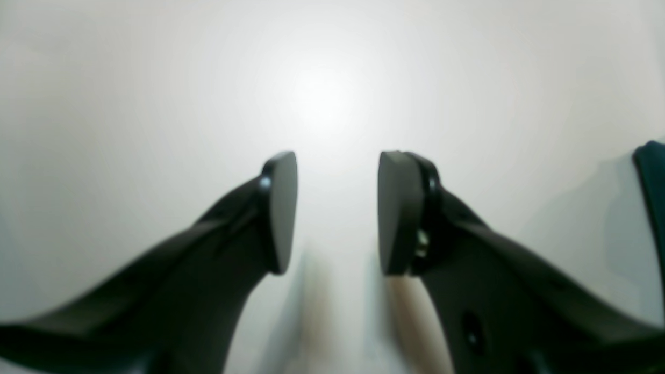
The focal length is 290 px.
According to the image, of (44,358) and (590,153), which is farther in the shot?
(590,153)

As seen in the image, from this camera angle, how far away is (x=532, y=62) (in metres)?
0.18

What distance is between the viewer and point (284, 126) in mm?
187

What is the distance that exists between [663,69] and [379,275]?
0.706 feet

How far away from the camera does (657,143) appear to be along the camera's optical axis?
0.15 m

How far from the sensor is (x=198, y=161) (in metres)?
0.19

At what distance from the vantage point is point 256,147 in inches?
7.31

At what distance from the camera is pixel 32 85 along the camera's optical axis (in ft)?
0.70

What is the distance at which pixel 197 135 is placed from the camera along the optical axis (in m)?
0.19

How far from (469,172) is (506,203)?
0.087 feet

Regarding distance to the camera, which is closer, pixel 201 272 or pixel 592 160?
pixel 201 272

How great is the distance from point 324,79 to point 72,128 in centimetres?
17.5

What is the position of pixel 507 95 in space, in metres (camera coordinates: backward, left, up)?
(-0.176, -0.108, 0.056)

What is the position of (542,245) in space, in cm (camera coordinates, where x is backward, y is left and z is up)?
(-15.4, -11.4, -3.2)

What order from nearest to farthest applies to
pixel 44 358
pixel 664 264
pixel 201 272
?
pixel 44 358, pixel 201 272, pixel 664 264

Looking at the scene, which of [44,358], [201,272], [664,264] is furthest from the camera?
[664,264]

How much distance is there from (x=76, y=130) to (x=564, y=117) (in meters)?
0.32

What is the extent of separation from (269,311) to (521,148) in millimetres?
173

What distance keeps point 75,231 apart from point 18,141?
0.09 m

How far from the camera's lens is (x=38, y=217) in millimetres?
192

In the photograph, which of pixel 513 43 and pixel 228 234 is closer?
pixel 228 234

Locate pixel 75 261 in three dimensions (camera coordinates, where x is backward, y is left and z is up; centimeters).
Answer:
(-18.3, 15.9, -4.6)

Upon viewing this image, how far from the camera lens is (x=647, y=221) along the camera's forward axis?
15.1 centimetres
